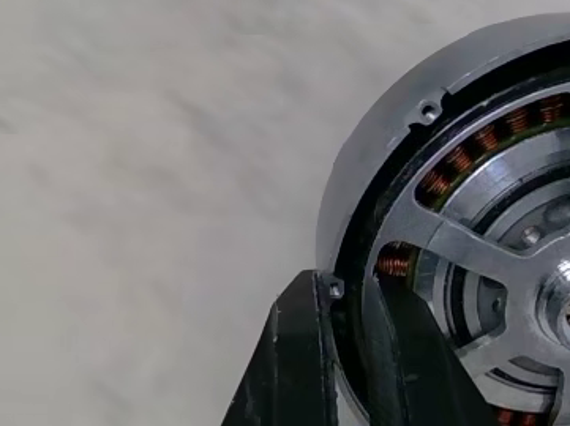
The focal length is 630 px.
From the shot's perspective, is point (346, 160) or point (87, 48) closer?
point (346, 160)

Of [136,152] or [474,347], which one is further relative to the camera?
[136,152]

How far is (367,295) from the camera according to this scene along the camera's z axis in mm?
92

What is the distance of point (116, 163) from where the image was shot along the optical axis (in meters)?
0.185

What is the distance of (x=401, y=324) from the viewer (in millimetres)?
82

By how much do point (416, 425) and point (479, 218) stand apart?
0.128 feet

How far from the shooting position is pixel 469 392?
7.4 centimetres

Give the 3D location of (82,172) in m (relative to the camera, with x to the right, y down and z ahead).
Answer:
(-0.060, -0.012, 0.183)

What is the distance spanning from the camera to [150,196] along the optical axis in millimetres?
182

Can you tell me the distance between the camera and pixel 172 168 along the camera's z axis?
0.607 feet

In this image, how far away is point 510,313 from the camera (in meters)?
0.099

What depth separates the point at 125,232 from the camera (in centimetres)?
17.9

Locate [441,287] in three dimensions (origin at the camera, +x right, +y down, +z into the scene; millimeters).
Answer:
(25, 12, 100)

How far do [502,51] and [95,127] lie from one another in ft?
0.442

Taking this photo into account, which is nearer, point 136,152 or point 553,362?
point 553,362

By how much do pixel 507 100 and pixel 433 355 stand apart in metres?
0.037

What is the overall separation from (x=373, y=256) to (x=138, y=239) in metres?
0.102

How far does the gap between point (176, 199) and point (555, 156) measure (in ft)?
0.375

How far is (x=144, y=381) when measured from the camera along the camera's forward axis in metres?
0.166

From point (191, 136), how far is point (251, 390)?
0.125m

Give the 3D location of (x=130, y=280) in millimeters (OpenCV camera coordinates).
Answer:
(-43, 19, 174)
